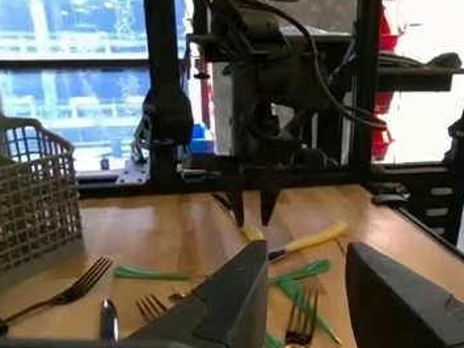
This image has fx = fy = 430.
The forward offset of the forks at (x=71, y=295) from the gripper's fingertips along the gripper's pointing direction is 285 mm.
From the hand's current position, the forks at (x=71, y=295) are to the left.
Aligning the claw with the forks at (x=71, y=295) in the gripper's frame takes 221 mm left and 202 mm down.
